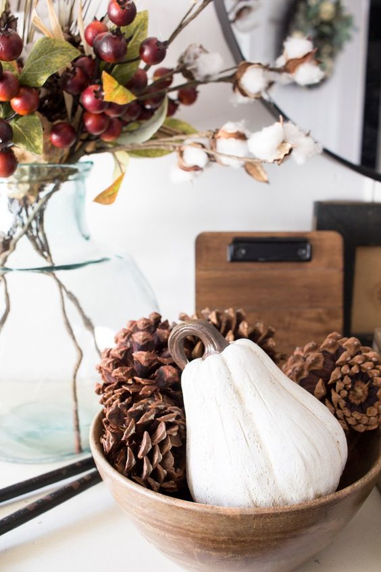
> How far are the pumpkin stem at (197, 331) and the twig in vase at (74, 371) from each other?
I get 21cm.
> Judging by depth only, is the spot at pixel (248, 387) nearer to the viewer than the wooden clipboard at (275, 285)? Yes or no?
Yes.
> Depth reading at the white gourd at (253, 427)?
Roughly 61cm.
